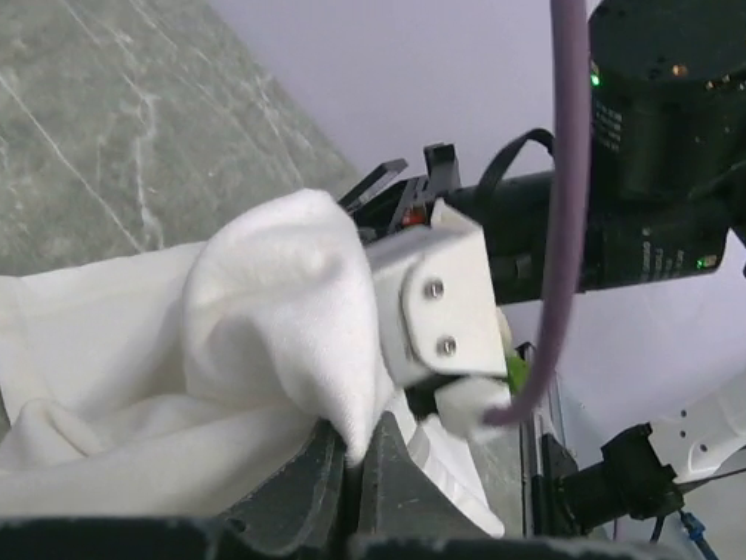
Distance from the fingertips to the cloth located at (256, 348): 34 millimetres.
